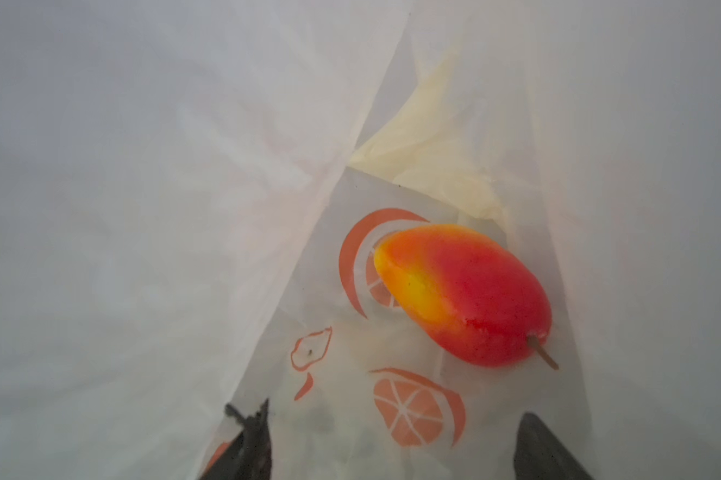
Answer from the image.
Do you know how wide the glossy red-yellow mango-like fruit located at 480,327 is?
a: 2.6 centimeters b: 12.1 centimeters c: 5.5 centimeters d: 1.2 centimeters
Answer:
c
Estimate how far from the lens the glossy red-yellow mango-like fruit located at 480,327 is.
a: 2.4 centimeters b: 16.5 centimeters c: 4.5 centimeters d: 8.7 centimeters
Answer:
b
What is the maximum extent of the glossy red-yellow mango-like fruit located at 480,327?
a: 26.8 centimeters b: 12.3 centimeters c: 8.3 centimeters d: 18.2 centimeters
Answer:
c
